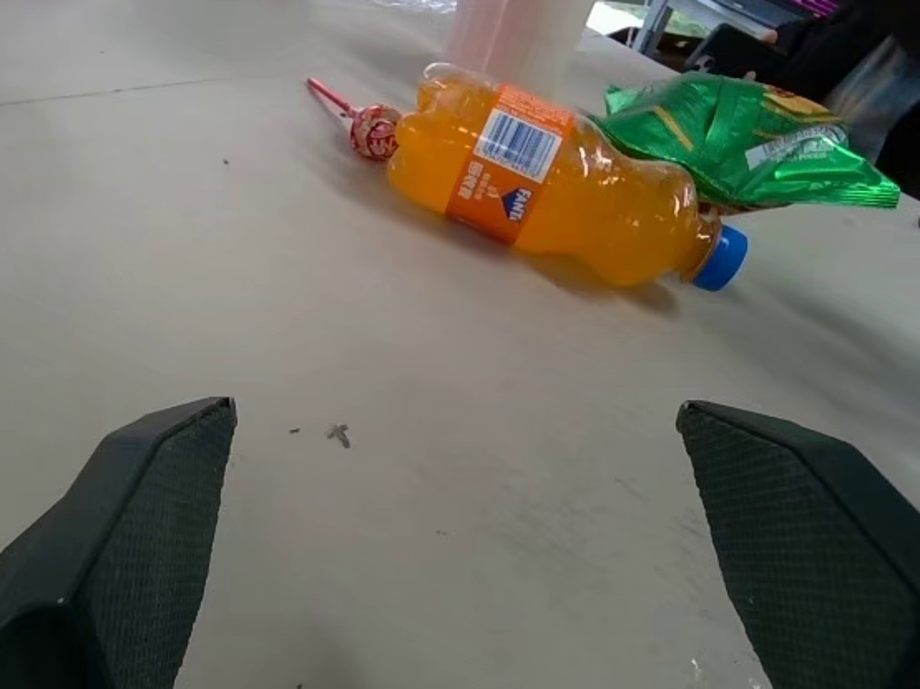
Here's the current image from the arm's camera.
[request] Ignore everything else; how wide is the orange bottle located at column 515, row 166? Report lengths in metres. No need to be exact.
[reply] 0.05 m.
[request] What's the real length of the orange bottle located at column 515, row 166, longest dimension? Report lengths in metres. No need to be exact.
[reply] 0.14 m.
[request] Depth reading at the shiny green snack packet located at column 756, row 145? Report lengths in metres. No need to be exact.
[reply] 0.27 m.
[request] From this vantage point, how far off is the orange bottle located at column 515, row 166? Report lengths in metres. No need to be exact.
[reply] 0.24 m.
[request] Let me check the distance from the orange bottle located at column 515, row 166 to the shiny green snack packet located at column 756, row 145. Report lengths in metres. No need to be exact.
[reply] 0.11 m.
